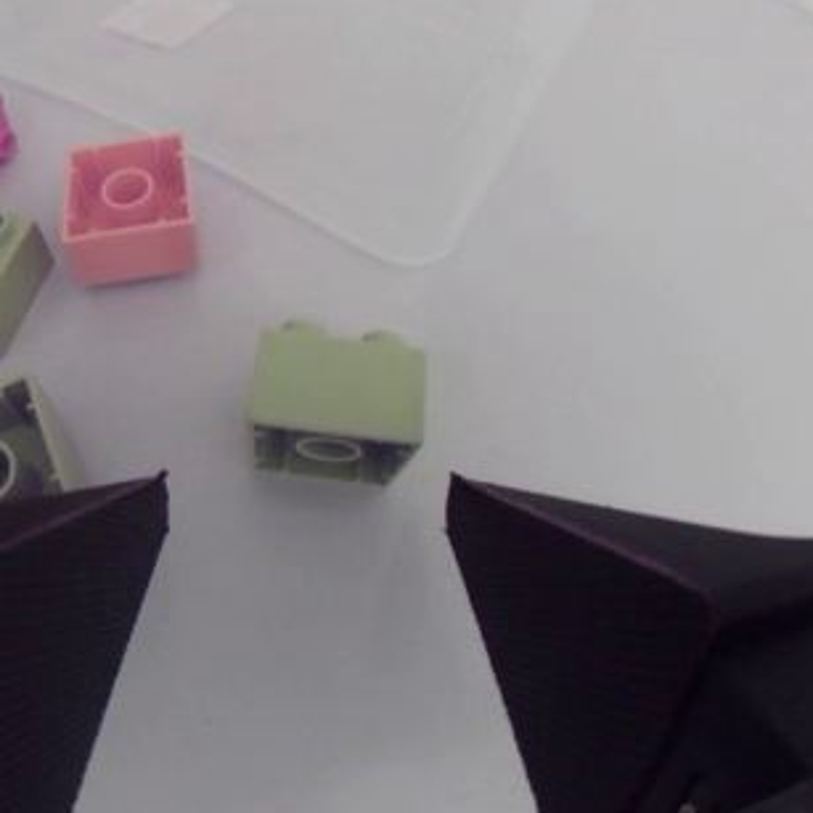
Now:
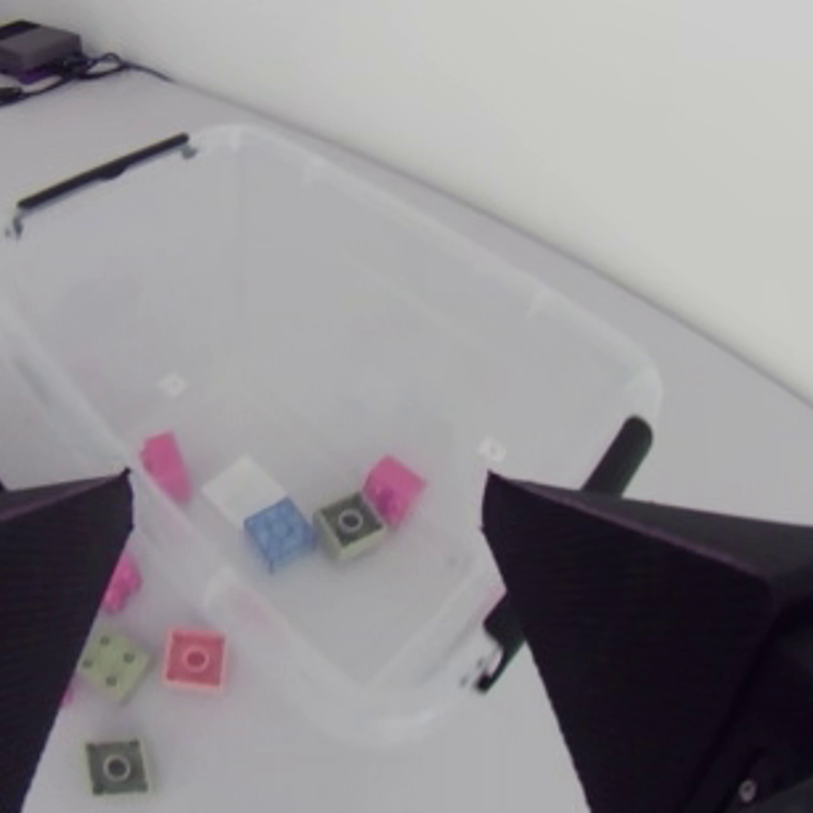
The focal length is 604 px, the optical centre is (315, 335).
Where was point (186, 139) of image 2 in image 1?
out of view
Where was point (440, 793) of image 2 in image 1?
[659, 389]
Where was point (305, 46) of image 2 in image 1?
out of view
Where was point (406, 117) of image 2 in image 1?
out of view
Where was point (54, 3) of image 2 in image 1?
out of view
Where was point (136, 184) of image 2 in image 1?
out of view
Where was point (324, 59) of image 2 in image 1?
out of view
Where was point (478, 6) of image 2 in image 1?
out of view
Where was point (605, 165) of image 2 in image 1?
out of view
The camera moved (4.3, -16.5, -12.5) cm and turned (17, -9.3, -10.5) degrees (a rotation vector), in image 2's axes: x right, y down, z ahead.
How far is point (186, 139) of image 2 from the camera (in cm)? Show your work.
In image 1: out of view, so can't triangulate
Depth by eye ≈ 32.6 cm
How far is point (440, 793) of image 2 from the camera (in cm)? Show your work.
In image 1: (659, 389)
Lens distortion: too large to triangulate
Depth by eye ≈ 24.3 cm
